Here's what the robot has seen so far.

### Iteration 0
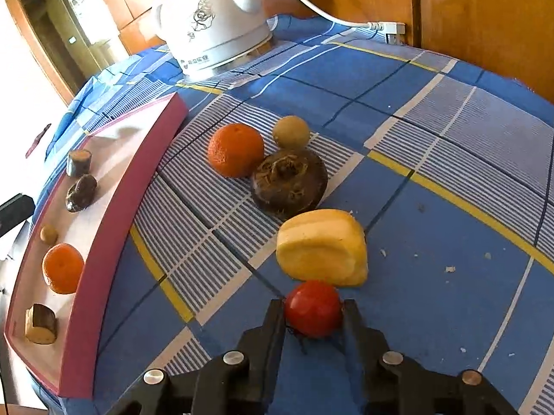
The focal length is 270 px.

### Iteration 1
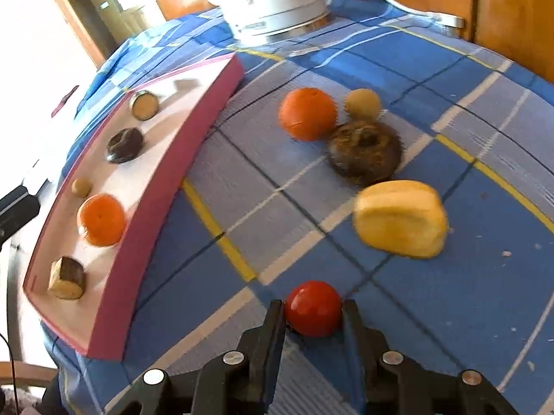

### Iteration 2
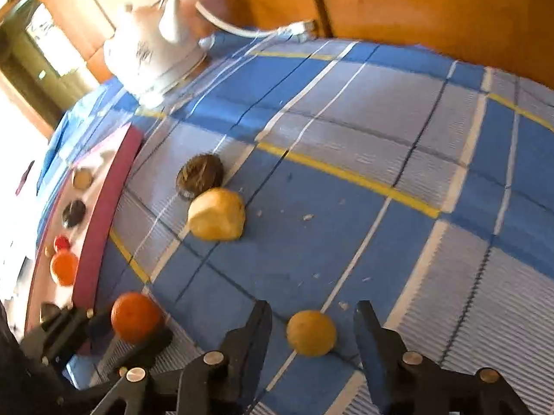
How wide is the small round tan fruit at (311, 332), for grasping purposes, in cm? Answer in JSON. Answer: {"value_cm": 2.7}
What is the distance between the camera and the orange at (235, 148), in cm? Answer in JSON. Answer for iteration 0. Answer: {"value_cm": 15.7}
